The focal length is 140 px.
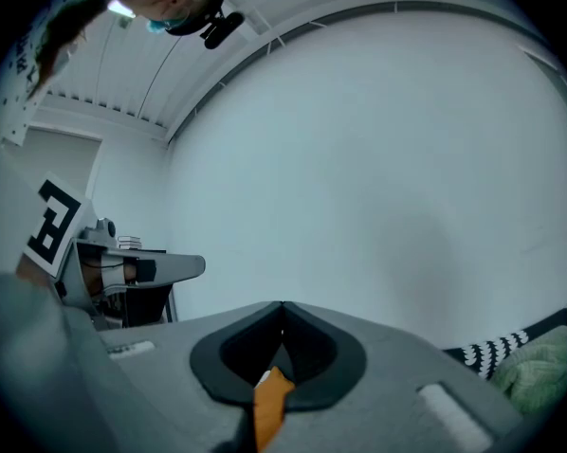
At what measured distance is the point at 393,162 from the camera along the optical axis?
0.375 m

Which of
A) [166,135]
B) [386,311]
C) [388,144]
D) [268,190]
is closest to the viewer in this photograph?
[386,311]

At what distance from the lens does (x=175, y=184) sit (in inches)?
53.37

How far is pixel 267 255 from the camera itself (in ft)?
1.970

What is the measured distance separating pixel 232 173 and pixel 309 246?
611 mm

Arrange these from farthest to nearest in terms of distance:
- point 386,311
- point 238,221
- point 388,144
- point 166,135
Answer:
point 166,135 → point 238,221 → point 388,144 → point 386,311

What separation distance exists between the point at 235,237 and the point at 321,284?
1.575ft

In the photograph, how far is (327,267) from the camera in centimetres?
46.5

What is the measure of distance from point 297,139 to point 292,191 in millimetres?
245

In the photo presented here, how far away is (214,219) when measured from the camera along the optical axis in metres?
0.835

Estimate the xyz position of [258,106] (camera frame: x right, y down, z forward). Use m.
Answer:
(-0.156, -0.756, 0.745)

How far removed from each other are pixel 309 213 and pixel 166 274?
0.467 meters

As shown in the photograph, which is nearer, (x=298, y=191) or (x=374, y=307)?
(x=374, y=307)

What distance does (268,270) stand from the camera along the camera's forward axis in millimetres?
590

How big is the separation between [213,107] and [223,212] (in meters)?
1.208

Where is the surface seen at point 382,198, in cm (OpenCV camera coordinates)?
(30.9, -8.9, 39.3)

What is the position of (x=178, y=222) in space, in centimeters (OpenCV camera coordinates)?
(-100.1, -4.6, 118.9)

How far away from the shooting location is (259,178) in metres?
0.668

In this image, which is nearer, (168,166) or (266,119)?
(266,119)

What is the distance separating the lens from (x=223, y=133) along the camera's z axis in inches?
35.86

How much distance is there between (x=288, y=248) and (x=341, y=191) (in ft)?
0.939

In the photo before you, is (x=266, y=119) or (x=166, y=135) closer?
(x=266, y=119)

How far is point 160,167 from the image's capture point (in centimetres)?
161.8
